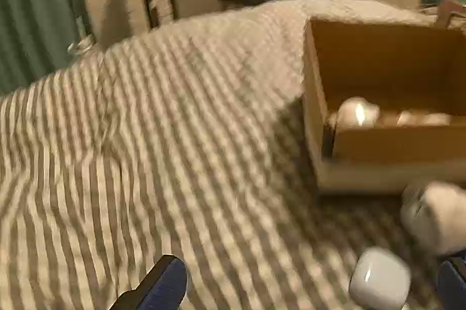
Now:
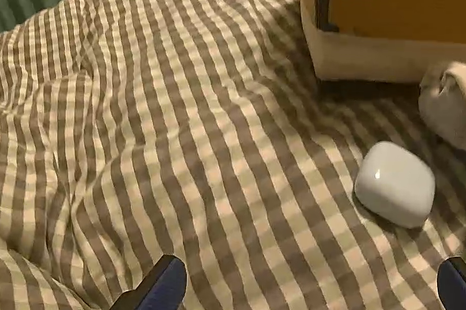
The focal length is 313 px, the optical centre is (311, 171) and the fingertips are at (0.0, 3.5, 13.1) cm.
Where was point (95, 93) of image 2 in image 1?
[125, 186]
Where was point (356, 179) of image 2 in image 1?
[351, 281]
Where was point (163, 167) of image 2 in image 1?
[201, 267]
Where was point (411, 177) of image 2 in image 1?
[392, 277]
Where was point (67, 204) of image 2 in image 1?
[113, 289]
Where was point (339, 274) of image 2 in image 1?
out of view
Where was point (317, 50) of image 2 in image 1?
[321, 173]
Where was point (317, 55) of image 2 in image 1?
[321, 176]
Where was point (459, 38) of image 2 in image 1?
[436, 158]
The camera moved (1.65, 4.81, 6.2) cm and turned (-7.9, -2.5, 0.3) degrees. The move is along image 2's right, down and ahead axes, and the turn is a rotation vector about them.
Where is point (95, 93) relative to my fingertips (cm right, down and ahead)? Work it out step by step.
Match in image 1: (125, 186)
Lens distortion: too large to triangulate
Depth ≈ 23.2 cm
Right of the camera ≈ -19.9 cm
Down from the camera ≈ -7.2 cm
From the fingertips = (right, down, depth) − fingertips = (-19.9, -7.2, 23.2) − (0.0, 3.5, 13.1) = (-19.9, -10.7, 10.1) cm
If I closed now, would that point be between the fingertips? no
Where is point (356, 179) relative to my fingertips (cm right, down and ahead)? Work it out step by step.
Match in image 1: (351, 281)
Lens distortion: too large to triangulate
Depth ≈ 17.5 cm
Right of the camera = (x − centre x) × depth / focal length = (356 − 311) × 17.5 / 313 = 2.5 cm
Down from the camera = (y − centre y) × depth / focal length = (179 − 171) × 17.5 / 313 = 0.4 cm
From the fingertips = (right, down, depth) − fingertips = (2.5, 0.4, 17.5) − (0.0, 3.5, 13.1) = (2.5, -3.1, 4.4) cm
If I closed now, would that point be between the fingertips? no
